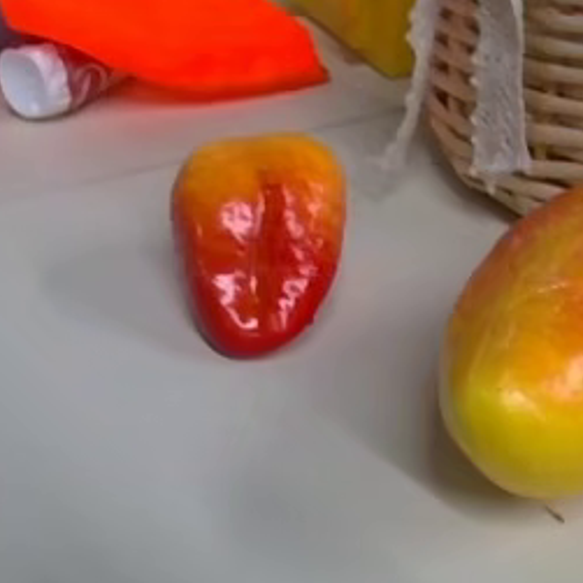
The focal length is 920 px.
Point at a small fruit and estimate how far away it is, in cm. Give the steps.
Position in the image: (254, 203)
Endpoints: (258, 138), (258, 354)
Span in the image = 354 − 138 = 216 px
Physical span ≈ 6.6 cm
Distance = focal length × physical span / span in the image = 920 × 6.6 / 216 = 28.1 cm
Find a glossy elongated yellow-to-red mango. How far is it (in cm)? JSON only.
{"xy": [574, 337], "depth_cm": 18.6}
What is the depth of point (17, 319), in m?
0.286
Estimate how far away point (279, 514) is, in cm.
21.3
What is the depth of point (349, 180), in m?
0.347
